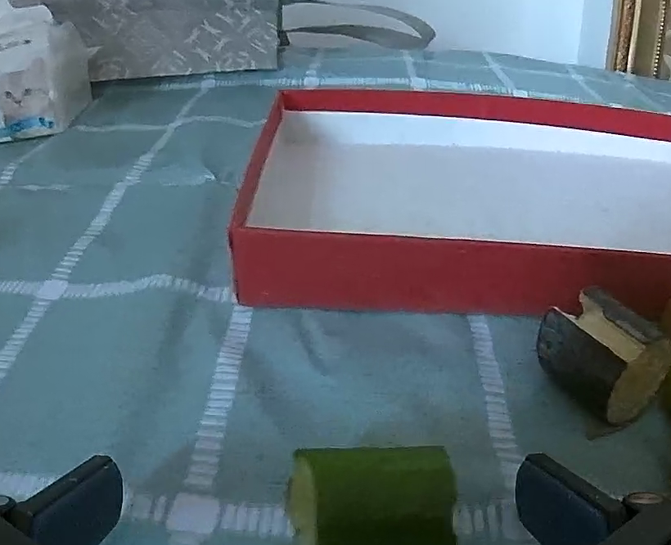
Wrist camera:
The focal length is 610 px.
Q1. Which sits in front relative to the camera, point <137, 249> or the tablecloth seen at <97, 358>?
A1. tablecloth seen at <97, 358>

Q2. Point <114, 234> vs the cucumber chunk seen at <373, 514>: is the first one nearer the camera? True or false?
A2. False

Q3. Give me the range from the camera to the red tray seen at <532, 281>. Report lengths in cm. Leave out the unit.
A3. 22.5

Q4. Estimate the camera's range to the dark stub seen at <603, 362>. Report lengths in cm. Leave out the unit.
A4. 17.6

Q5. camera to point <128, 421> distance pls
Report lengths in cm. Leave out the unit.
A5. 18.5

Q6. Along the optical axis, what's the offset from point <432, 155> to point <208, 2> in cm? Leave out the unit.
A6. 13.9

Q7. Which of point <175, 190> and point <287, 346> is at the front, depth-wise?
A7. point <287, 346>

